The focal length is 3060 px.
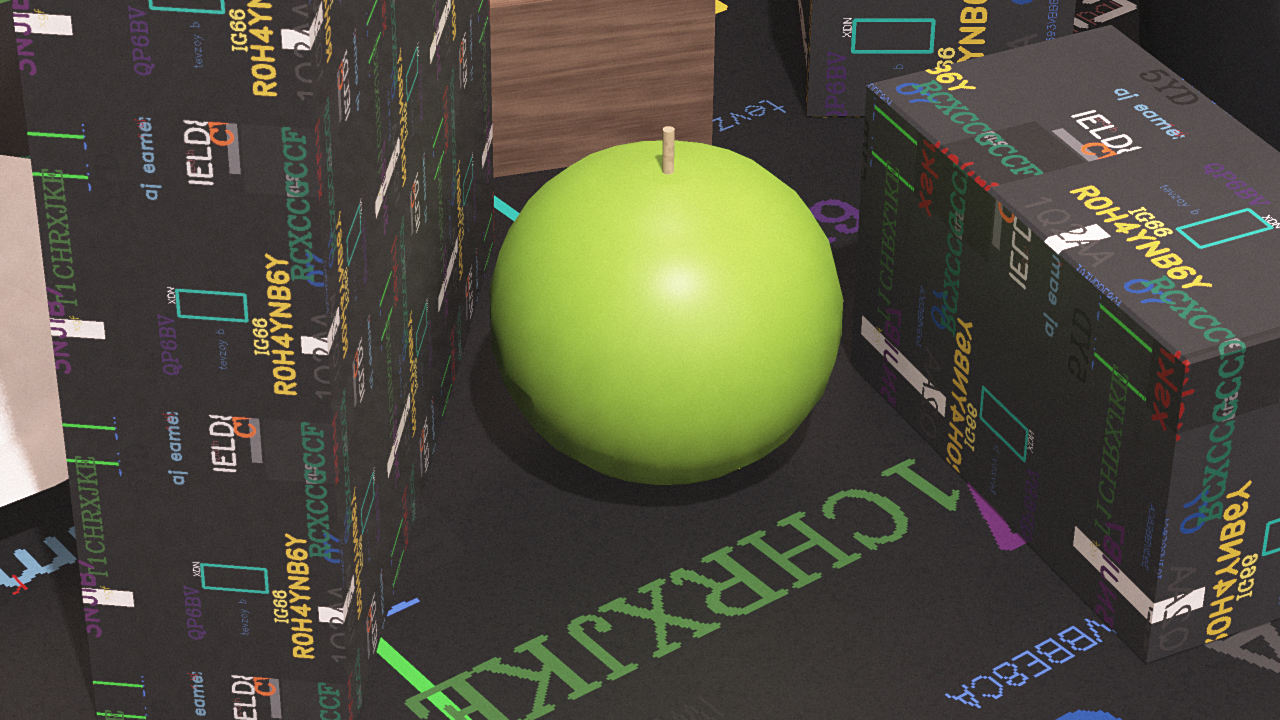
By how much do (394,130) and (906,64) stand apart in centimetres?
23.1

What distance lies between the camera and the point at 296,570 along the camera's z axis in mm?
575

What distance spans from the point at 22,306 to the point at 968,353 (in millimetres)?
225

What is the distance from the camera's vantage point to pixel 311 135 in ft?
1.71

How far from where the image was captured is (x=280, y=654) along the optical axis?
1.925 ft

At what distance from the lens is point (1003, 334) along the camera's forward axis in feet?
2.10

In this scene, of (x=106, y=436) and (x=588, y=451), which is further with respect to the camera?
(x=588, y=451)

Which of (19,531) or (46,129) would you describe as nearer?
(46,129)

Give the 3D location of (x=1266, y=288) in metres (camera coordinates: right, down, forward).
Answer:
(0.123, -0.014, 0.599)

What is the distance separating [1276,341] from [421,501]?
18.9 centimetres

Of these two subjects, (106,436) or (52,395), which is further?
(52,395)

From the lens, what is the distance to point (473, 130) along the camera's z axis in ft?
2.30

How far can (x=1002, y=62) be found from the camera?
67.4 cm

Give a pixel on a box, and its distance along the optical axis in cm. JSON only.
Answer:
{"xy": [1086, 320], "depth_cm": 60.7}

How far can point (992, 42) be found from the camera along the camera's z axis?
791 mm

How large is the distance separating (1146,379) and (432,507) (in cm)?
16.1

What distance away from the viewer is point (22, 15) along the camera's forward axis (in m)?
0.51

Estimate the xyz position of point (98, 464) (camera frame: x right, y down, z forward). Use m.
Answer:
(-0.100, 0.019, 0.566)
